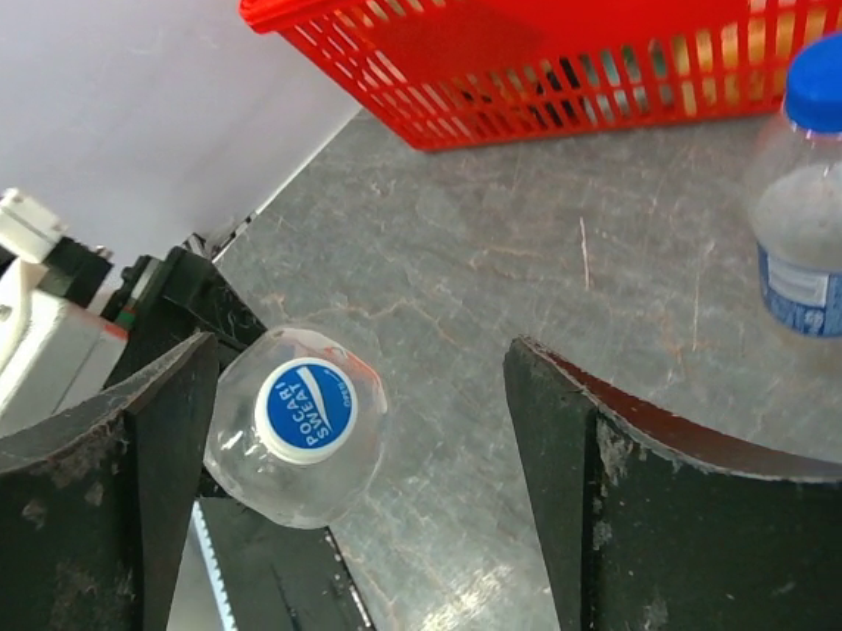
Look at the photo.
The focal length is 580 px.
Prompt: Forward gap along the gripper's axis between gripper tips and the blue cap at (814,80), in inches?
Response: The along-axis distance from the fingertips to the blue cap at (814,80) works out to 3.4 in.

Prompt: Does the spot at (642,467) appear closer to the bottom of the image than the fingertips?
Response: Yes.

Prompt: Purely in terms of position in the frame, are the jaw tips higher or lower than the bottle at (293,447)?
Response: In the frame, the jaw tips appear higher than the bottle at (293,447).

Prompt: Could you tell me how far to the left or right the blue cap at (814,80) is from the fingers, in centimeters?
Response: For the fingers to line up with the blue cap at (814,80), the hand should shift 15.0 cm to the right.

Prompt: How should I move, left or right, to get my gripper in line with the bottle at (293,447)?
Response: Relative to the gripper, the bottle at (293,447) is on the left.

